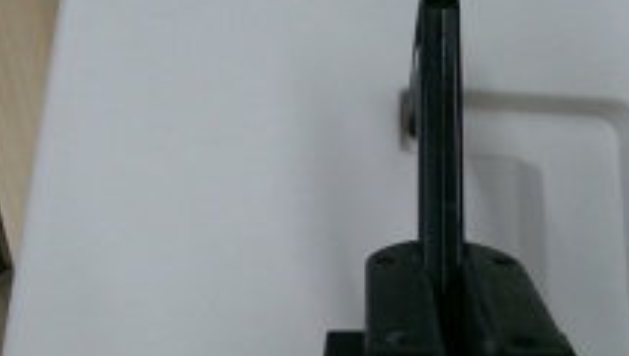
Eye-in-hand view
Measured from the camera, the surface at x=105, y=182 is 18.4 centimetres away.
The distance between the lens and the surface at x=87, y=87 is 19.3 centimetres.
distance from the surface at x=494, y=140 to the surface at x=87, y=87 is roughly 11.9 centimetres
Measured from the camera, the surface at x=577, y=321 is 17.5 centimetres away.
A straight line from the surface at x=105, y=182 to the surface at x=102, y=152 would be 0.9 centimetres long.
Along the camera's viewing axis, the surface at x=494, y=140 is 19.3 centimetres out.
